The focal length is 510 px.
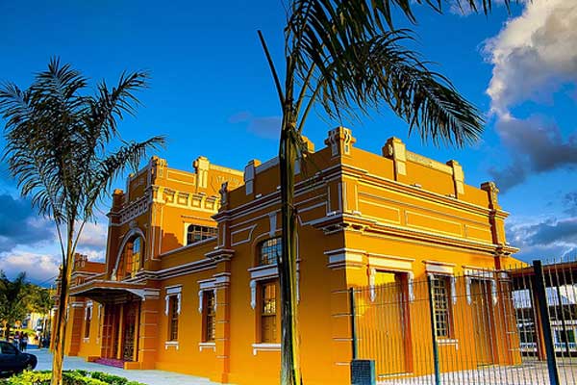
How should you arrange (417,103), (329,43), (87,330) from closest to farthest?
1. (329,43)
2. (417,103)
3. (87,330)

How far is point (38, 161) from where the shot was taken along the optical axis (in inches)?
392

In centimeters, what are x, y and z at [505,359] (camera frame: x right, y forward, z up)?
(583, 1366, -448)

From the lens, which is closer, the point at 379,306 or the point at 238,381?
the point at 379,306

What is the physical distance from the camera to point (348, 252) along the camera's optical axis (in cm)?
1161

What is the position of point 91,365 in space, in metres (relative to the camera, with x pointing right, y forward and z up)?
(-8.78, 22.69, -7.70)

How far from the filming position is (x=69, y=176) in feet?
32.6

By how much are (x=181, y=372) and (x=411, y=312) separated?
9786 millimetres

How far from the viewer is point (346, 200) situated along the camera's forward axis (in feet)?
39.5

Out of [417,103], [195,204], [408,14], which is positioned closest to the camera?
[408,14]

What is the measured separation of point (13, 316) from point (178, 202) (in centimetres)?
2894

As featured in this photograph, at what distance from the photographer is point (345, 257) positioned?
37.9ft

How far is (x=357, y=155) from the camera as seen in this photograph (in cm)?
1326

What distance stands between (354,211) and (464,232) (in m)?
5.54

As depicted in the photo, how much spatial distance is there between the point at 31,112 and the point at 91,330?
20712 mm

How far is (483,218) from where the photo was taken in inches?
665

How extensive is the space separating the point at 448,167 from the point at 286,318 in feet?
40.9

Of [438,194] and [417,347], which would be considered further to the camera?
[438,194]

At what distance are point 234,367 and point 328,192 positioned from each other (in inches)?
246

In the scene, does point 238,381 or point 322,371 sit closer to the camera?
point 322,371

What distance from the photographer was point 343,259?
11.6m

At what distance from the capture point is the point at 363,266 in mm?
11930

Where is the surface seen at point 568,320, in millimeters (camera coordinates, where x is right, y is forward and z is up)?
(6659, 12078, -3050)
